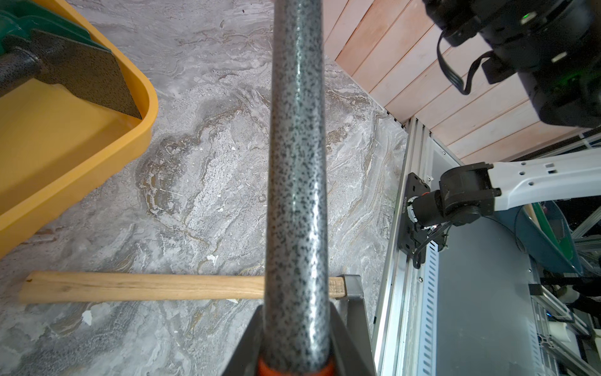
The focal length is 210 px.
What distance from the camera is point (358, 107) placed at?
505mm

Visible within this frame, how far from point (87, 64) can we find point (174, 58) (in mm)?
140

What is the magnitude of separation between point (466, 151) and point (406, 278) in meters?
0.473

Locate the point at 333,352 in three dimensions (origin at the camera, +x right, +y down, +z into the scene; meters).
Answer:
(0.011, 0.041, 0.058)

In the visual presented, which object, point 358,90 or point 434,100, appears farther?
point 434,100

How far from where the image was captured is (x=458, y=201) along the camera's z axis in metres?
0.349

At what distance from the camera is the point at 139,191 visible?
0.814ft

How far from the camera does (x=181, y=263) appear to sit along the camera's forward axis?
0.800 ft

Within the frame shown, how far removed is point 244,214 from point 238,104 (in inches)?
7.05

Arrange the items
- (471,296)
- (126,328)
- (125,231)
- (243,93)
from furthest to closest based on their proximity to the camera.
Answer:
(471,296) → (243,93) → (125,231) → (126,328)

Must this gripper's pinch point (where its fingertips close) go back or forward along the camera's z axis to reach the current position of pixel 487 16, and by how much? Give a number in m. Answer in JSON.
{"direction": "forward", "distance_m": 0.041}

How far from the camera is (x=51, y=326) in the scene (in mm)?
185

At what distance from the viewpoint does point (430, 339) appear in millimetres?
367

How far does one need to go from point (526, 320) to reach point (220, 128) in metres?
0.811

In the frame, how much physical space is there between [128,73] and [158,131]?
0.075 meters

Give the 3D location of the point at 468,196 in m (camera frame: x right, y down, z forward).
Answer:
(0.281, 0.007, 0.341)

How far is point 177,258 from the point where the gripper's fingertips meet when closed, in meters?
0.202

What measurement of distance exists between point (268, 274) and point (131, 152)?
235 millimetres

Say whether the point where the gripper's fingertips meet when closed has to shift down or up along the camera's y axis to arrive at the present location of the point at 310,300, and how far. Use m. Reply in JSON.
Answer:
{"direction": "up", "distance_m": 0.023}

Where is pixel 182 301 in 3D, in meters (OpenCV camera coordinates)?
(-0.124, 0.113, 0.232)

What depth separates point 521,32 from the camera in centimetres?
15.3

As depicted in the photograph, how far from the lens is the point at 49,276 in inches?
7.19

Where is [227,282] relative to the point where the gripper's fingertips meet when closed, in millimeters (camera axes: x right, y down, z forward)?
(-77, 45, 144)

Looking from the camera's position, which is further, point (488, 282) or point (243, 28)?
point (488, 282)

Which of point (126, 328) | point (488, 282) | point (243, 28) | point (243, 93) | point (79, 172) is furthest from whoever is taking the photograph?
point (488, 282)

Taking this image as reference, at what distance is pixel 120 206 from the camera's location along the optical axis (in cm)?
23.6
